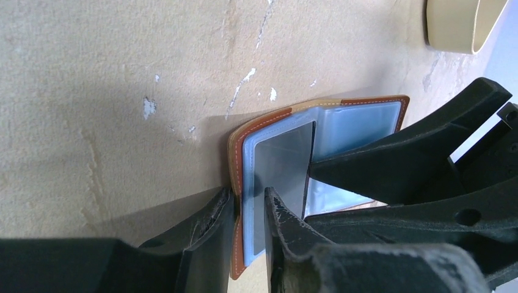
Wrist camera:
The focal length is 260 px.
What's the along-axis gap between the gripper tips and the wallet?
=> 0.053 m.
aligned with the wallet within 0.03 m?
=> Nope.
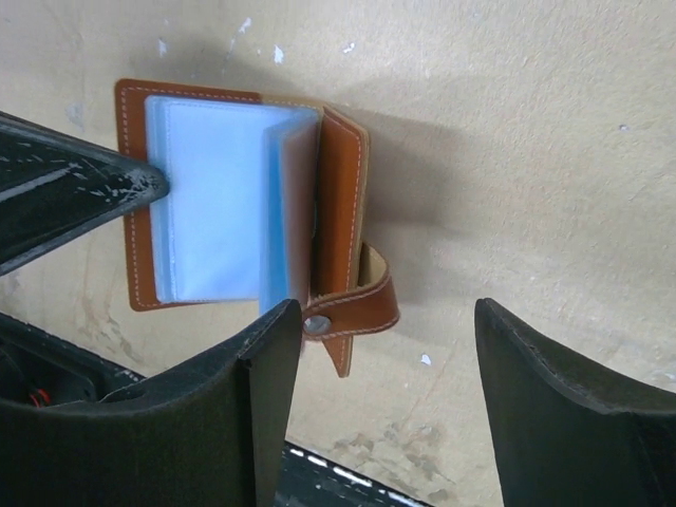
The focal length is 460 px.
What's the along-axis gap between the gripper tips and the card holder at (351, 308)?
=> 0.006 m.
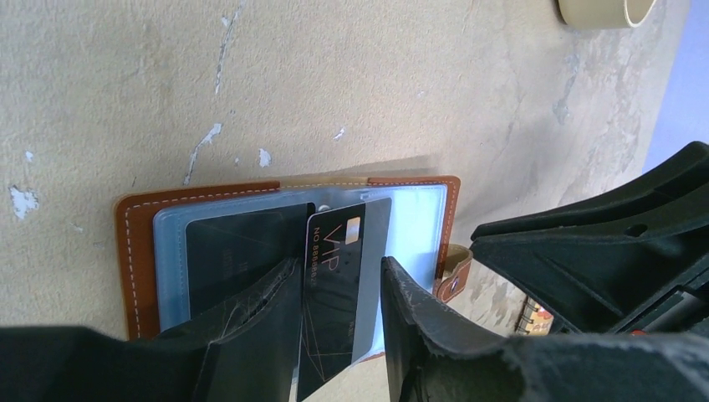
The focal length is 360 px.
What's the along-axis gap between the gripper tips and the wallet?
=> 0.036 m.
